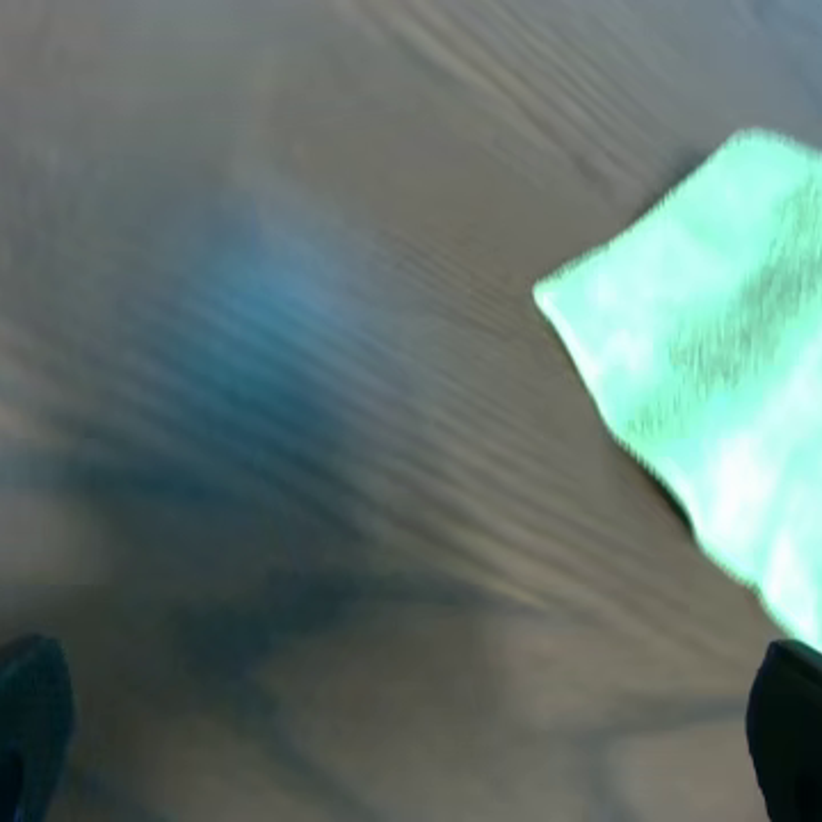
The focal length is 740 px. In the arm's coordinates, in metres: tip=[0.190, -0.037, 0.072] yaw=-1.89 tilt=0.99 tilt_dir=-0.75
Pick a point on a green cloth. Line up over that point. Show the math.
Green cloth: at (745, 320)
Spot straight below the gripper: (190, 694)
Gap right in the image ≈ 0.189 m
Gap up in the image ≈ 0.139 m
Image right, in the arm's axes = (cos(yaw), sin(yaw)) = (cos(-1.89), sin(-1.89)) = (-0.314, -0.949)
Image up, in the arm's axes = (-sin(yaw), cos(yaw)) = (0.949, -0.314)
Move = gap right × image right + gap up × image up = 0.189 × (-0.314, -0.949) + 0.139 × (0.949, -0.314) = (0.073, -0.223) m
Goal = tip + move = (0.190, -0.037) + (0.073, -0.223) = (0.263, -0.260) m
Distance to move = √(0.073² + (-0.223)²) = 0.235 m
Lined up before the move (within 0.02 m)? 0.235 ≥ 0.02, so no
